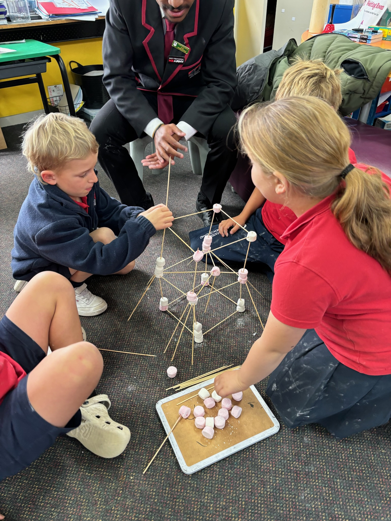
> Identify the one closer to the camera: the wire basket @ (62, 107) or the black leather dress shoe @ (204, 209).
Looks like the black leather dress shoe.
